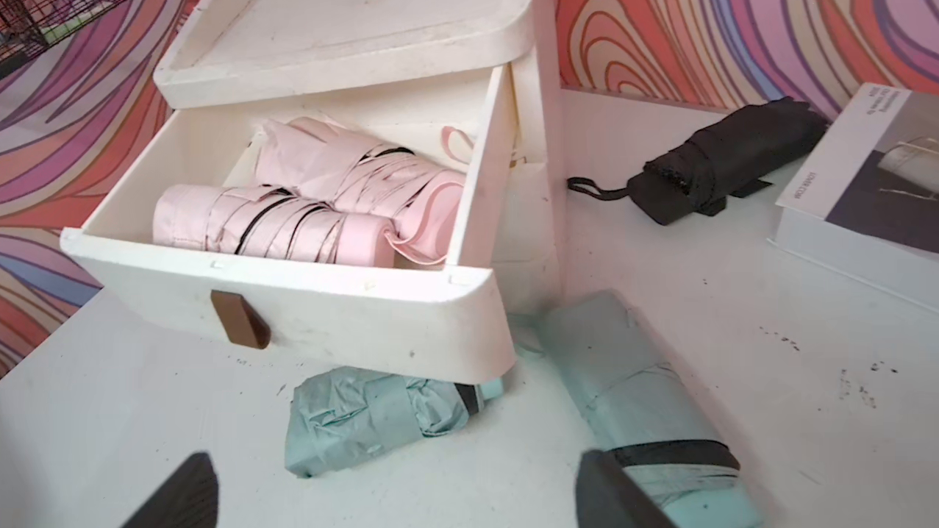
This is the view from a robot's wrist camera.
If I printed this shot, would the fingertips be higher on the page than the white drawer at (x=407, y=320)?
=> no
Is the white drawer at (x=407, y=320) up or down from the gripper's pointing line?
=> down
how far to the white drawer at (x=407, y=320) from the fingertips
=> 12.7 centimeters
